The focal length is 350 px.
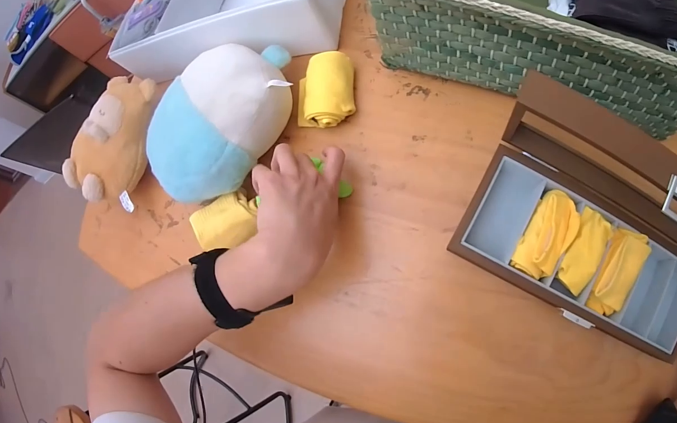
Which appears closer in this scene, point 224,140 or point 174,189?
point 224,140

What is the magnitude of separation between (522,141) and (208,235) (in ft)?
1.19

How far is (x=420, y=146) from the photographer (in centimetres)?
38.4

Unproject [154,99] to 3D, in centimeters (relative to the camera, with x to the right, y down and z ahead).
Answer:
(-29.7, -17.0, 46.8)

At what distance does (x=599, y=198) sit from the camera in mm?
277

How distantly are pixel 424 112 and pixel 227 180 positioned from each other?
245 millimetres

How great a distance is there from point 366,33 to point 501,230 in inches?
12.57

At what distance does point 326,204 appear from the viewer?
0.31 meters

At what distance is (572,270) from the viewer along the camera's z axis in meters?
0.28

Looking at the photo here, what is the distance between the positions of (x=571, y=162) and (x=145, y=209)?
0.59m

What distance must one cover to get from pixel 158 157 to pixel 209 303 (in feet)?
0.77

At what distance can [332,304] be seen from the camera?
1.285ft

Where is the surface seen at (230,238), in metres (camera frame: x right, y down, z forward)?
(-0.129, 0.032, 0.392)

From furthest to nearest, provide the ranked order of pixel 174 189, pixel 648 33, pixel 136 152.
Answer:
1. pixel 136 152
2. pixel 174 189
3. pixel 648 33

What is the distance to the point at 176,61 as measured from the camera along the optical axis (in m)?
0.43

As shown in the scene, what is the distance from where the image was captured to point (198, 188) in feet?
1.23

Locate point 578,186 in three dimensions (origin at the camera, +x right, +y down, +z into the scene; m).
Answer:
(0.241, -0.024, 0.286)

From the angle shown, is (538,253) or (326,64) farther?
(326,64)

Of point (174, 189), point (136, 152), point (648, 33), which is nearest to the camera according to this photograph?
point (648, 33)

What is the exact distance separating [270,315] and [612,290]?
1.271 feet

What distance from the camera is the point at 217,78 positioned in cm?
35.8

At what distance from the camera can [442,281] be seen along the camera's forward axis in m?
0.36

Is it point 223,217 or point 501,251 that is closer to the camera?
point 501,251
